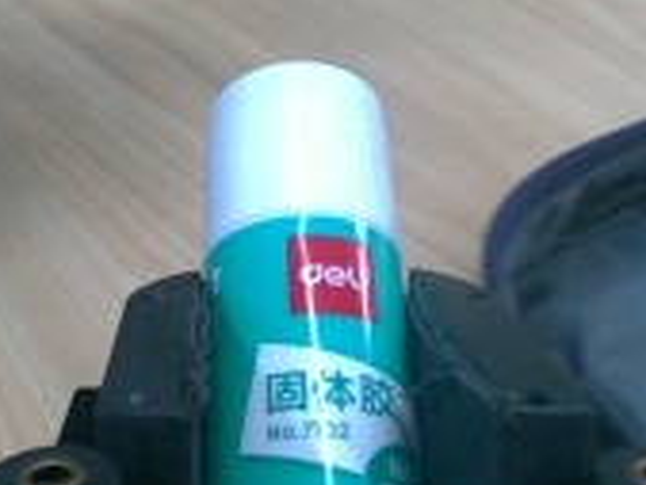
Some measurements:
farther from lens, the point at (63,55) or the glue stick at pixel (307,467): the point at (63,55)
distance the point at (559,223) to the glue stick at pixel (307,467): 4.7 inches
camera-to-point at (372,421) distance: 3.4 inches
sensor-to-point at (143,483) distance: 2.8 inches
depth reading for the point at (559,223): 7.3 inches
